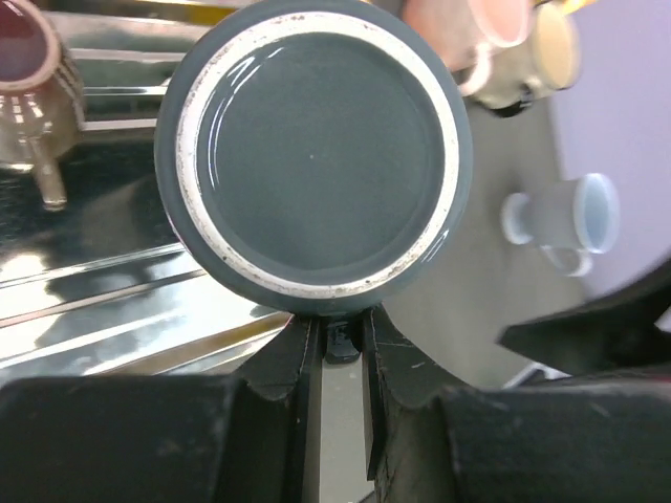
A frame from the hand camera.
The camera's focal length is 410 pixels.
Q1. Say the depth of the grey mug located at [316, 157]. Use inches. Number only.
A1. 3.9

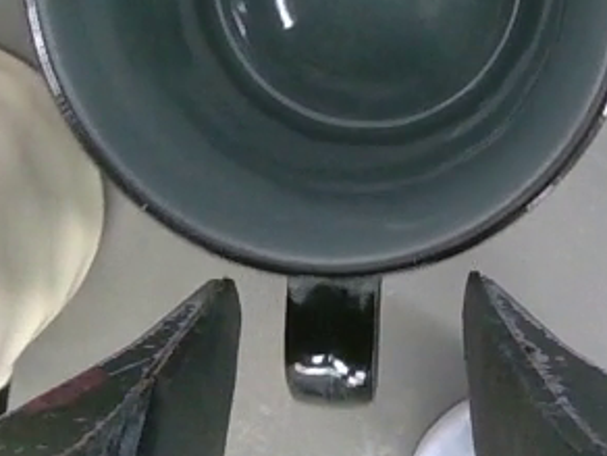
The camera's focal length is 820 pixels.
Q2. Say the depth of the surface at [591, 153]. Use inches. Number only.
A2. 8.0

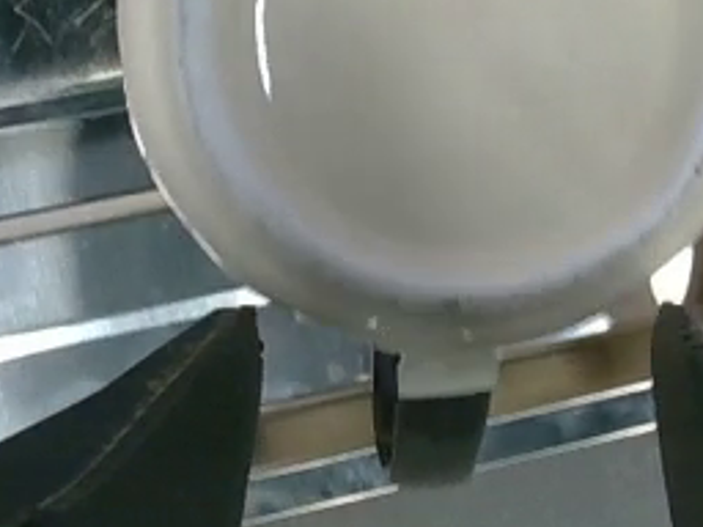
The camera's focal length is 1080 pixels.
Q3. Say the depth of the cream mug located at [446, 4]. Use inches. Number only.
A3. 5.0

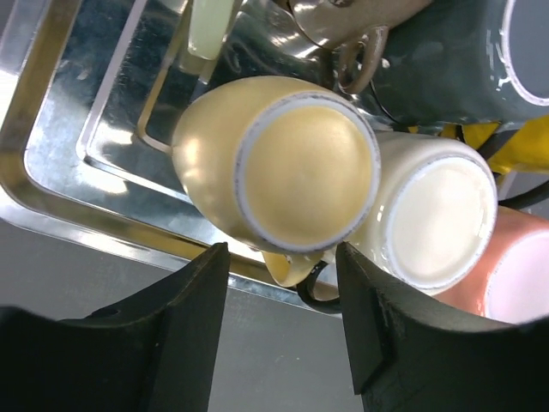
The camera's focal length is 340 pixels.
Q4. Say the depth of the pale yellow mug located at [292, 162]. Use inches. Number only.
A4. 4.4

